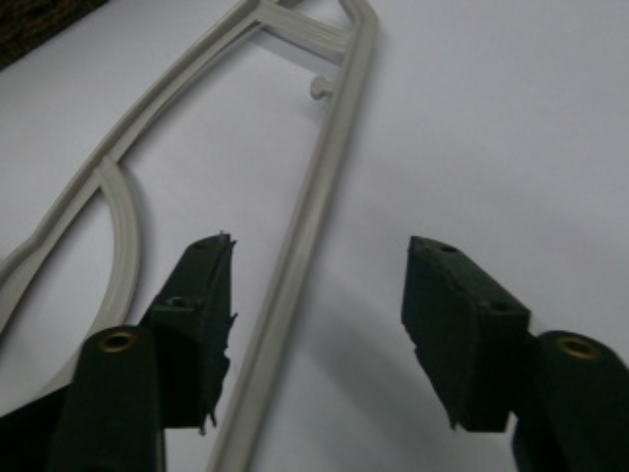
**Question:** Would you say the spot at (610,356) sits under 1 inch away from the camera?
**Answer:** Nope

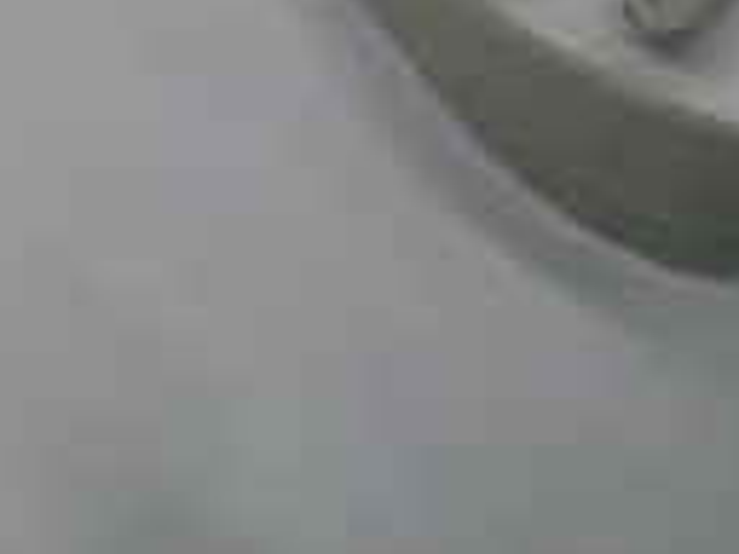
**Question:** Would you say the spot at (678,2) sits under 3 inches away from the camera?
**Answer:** Nope

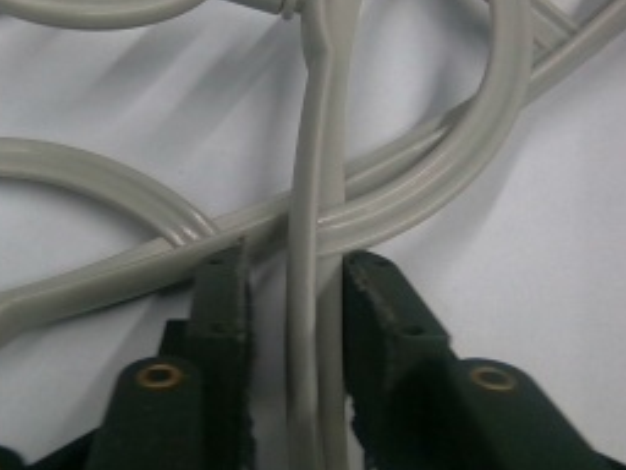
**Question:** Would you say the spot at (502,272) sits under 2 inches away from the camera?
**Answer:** Nope

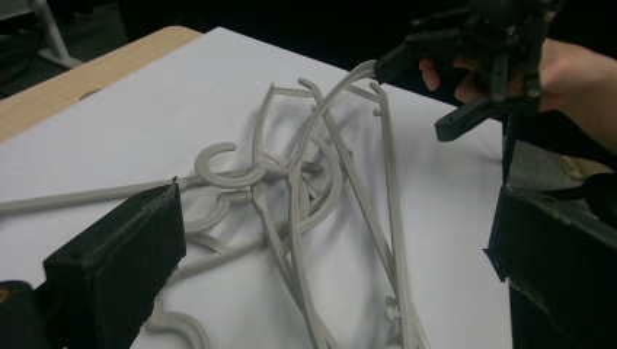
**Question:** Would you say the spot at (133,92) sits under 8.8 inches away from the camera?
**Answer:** Nope

